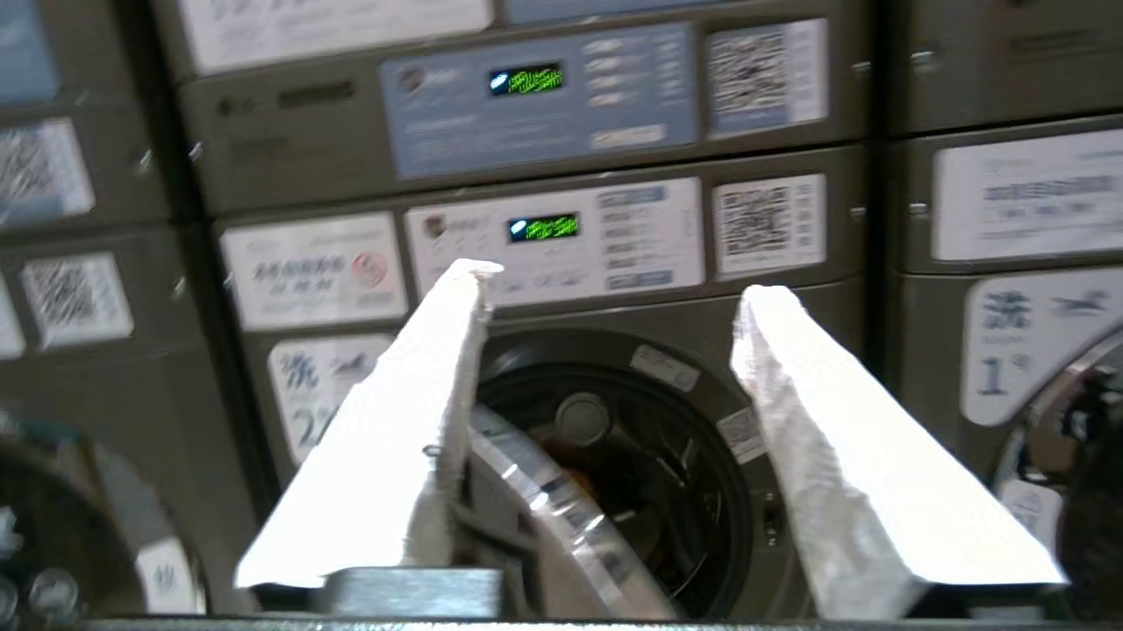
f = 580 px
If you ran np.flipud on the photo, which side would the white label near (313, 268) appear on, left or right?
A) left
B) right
A

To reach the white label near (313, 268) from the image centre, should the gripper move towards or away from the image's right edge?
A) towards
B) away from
B

